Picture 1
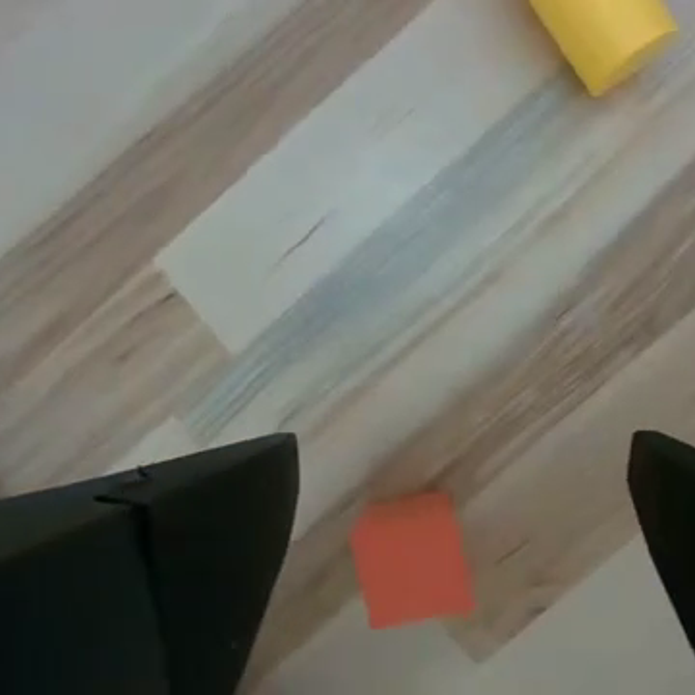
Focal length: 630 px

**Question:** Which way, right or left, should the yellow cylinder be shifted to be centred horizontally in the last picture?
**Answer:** left

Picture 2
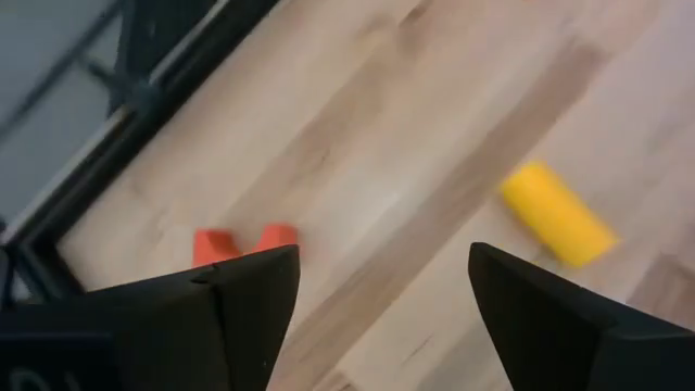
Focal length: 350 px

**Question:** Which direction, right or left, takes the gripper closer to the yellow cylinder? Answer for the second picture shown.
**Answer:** right

